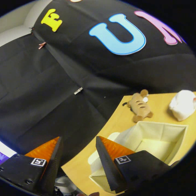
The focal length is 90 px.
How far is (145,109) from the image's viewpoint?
442mm

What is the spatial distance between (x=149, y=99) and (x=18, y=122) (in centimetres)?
108.9

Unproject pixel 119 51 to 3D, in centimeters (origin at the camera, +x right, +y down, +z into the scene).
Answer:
(16.1, -36.0, 51.8)

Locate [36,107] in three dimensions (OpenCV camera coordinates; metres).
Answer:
(-0.549, 0.098, 0.661)

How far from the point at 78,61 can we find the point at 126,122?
72.6cm

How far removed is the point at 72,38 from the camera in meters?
0.58

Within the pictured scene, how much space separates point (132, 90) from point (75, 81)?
0.56 m

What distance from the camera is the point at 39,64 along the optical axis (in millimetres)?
718

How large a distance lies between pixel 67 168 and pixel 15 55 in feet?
4.25

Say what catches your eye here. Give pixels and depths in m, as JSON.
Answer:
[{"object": "wooden tabletop", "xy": [120, 120], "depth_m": 0.571}, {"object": "booth wall", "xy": [25, 89], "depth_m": 0.616}]

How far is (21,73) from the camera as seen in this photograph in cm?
60.5

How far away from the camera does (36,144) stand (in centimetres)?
59.4

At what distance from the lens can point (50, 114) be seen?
0.73 meters

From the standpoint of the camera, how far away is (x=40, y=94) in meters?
0.70

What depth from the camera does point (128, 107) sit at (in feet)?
2.04

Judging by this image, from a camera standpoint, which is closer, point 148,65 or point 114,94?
point 148,65

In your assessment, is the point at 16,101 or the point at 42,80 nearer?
the point at 16,101

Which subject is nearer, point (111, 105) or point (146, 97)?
point (146, 97)
